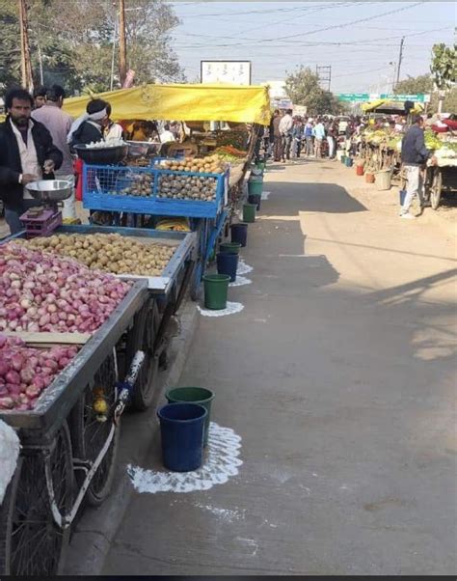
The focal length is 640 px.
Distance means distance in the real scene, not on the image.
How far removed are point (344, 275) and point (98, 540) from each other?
6317mm

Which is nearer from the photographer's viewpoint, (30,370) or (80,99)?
(30,370)

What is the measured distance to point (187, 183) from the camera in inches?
282

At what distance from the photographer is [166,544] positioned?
3.18 m

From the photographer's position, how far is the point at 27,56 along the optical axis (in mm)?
29438

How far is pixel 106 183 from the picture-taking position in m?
7.38

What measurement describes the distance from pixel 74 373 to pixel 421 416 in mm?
3048

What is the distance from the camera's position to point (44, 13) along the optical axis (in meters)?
51.1

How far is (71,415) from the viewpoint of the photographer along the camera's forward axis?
2736 millimetres

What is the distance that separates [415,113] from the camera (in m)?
21.4

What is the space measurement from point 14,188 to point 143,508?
11.4ft

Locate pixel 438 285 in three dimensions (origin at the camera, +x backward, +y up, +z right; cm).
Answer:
(-838, 7, 273)

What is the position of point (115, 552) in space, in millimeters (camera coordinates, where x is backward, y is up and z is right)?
(-3098, -1257, -544)

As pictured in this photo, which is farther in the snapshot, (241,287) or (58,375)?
(241,287)

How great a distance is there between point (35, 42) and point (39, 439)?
164ft

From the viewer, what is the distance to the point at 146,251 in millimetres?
4984

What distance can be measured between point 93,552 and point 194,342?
10.7 ft

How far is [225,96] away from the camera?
414 inches

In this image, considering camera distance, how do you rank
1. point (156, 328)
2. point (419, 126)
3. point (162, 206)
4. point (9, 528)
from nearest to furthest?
point (9, 528) → point (156, 328) → point (162, 206) → point (419, 126)

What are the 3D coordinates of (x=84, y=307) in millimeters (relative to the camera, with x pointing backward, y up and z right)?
(-3295, -86, -737)

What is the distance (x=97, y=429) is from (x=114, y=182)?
4573 millimetres

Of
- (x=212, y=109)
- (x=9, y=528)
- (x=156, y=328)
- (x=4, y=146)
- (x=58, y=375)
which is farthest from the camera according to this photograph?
(x=212, y=109)

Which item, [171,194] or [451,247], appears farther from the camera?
[451,247]
